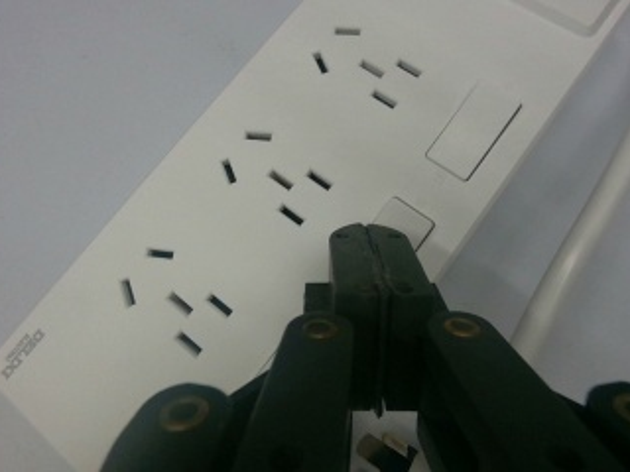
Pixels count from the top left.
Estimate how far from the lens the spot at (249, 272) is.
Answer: Close to 11.6 centimetres.
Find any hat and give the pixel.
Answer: I'd need a view that shows the hat, and this one doesn't.
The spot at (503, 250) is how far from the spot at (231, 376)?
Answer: Straight line: 9.0 centimetres.
